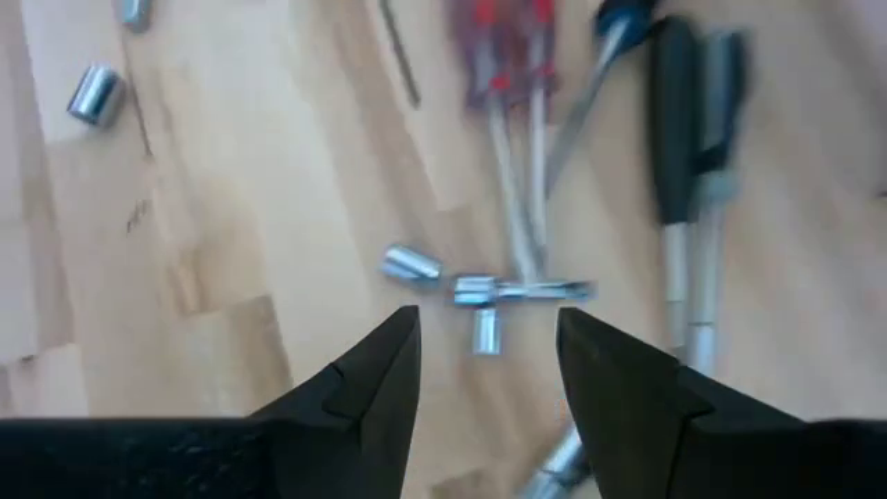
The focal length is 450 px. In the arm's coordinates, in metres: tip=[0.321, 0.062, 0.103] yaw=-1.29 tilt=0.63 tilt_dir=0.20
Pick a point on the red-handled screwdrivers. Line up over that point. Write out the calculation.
Red-handled screwdrivers: pixel (505, 63)
Going straight down, the gripper lands at: (455, 353)
Offset right in the image ≈ 0.027 m
Offset up in the image ≈ 0.158 m
Image right, in the arm's axes = (cos(yaw), sin(yaw)) = (cos(-1.29), sin(-1.29)) = (0.277, -0.961)
Image up, in the arm's axes = (-sin(yaw), cos(yaw)) = (0.961, 0.277)
Move = offset right · image right + offset up · image up = 0.027 · (0.277, -0.961) + 0.158 · (0.961, 0.277) = (0.159, 0.018) m
Goal = tip + move = (0.321, 0.062) + (0.159, 0.018) = (0.480, 0.080) m
Length of the move = √(0.159² + 0.018²) = 0.160 m
Lined up before the move (within 0.02 m)? 0.160 ≥ 0.02, so no
